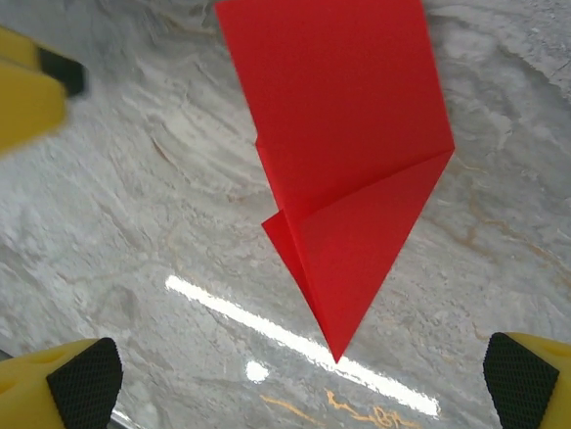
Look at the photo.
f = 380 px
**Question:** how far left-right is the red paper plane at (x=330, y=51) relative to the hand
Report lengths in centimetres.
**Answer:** Right 1.4 cm

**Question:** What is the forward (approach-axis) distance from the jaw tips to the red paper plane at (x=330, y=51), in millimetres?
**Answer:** 117 mm

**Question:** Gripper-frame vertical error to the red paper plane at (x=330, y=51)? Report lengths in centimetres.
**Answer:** Up 6.3 cm

